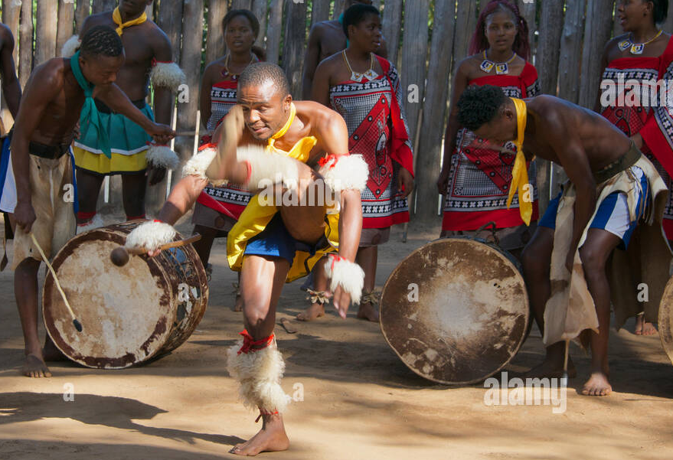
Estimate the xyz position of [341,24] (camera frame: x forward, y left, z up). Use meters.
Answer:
(7.06, -0.04, 1.43)

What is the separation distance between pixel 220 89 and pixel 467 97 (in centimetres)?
233

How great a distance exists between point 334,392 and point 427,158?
14.8 ft

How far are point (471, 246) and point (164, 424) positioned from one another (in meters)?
1.95

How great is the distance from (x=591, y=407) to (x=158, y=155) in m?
3.06

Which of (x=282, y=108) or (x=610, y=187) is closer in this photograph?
(x=282, y=108)

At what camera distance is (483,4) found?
9312 millimetres

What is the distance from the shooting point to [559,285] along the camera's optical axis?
535 cm

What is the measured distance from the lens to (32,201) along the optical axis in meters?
5.63

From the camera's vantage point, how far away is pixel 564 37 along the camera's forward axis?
29.4 feet

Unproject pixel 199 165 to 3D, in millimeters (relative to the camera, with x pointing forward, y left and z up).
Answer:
(4189, 569, 267)

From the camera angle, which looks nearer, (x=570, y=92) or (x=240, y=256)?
(x=240, y=256)

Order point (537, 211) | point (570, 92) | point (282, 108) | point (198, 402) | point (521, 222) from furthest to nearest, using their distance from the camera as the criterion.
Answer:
point (570, 92) → point (537, 211) → point (521, 222) → point (198, 402) → point (282, 108)

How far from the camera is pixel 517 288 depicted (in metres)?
5.45

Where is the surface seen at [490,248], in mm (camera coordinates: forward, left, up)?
(5487, -827, -99)

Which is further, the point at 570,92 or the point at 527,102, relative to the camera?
the point at 570,92

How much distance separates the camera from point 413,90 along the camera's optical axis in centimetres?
929

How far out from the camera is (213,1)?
9.54 metres

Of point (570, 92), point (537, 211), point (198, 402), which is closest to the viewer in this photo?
point (198, 402)

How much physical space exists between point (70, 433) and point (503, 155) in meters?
3.07

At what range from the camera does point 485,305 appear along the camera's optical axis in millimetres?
5498

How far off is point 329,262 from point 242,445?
0.89 metres

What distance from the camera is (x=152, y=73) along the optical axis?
22.5 ft
